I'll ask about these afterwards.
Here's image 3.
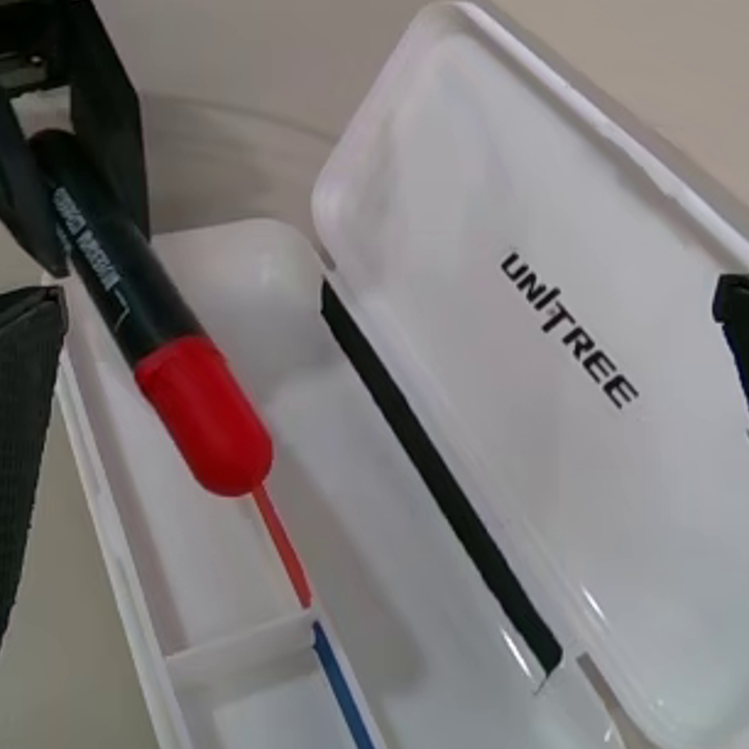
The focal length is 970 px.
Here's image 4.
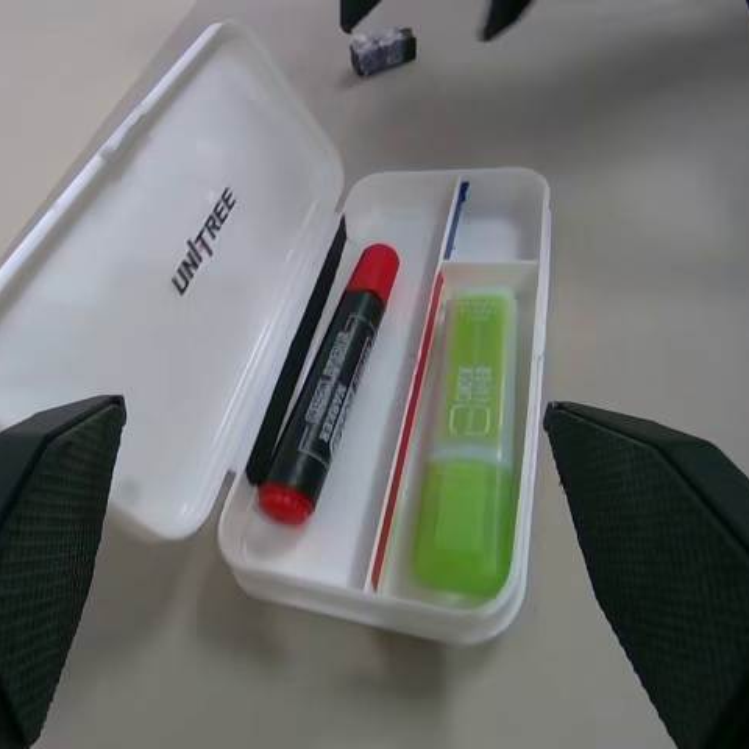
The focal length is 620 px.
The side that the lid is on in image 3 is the right.
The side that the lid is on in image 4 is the left.
